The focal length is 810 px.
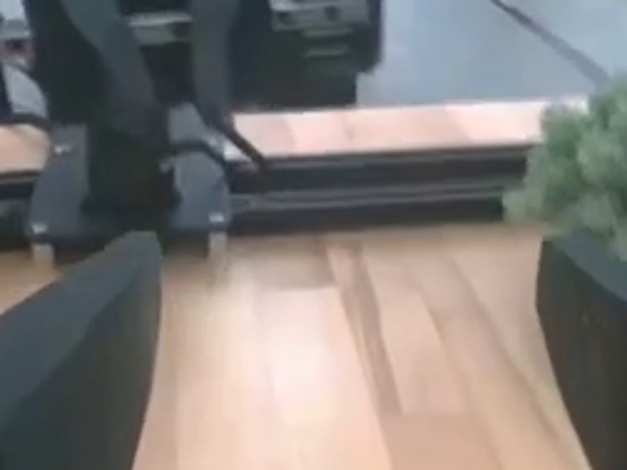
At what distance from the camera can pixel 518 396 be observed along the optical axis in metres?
0.41

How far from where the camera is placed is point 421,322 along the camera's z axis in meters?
0.46

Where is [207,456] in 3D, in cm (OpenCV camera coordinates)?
(-4.8, 9.9, 37.4)

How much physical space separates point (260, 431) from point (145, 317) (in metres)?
0.31

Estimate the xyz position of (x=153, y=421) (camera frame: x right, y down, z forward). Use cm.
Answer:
(-7.7, 8.8, 39.1)

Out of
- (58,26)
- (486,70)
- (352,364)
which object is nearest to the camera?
(58,26)

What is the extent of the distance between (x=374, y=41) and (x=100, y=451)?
0.28 m

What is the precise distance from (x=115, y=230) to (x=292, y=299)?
0.381ft

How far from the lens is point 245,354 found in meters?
0.43

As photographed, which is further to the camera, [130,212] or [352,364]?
[130,212]

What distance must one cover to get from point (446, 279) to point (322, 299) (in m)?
0.08

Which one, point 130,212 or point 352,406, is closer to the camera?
point 352,406

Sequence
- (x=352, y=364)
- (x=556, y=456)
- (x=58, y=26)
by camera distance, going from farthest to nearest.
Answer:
(x=352, y=364) > (x=556, y=456) > (x=58, y=26)

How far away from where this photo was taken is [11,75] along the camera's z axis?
301 mm

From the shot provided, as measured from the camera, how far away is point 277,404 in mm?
404

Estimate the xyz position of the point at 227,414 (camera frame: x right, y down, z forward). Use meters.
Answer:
(-0.042, 0.085, 0.397)

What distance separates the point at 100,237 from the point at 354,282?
0.510 feet

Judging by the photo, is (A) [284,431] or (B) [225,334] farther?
(B) [225,334]

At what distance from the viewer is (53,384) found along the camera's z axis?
65mm

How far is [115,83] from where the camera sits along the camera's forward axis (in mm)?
275

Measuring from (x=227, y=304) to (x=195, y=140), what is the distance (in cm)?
11.8

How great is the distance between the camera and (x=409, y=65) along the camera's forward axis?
9.841 feet

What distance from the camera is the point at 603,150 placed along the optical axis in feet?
1.24
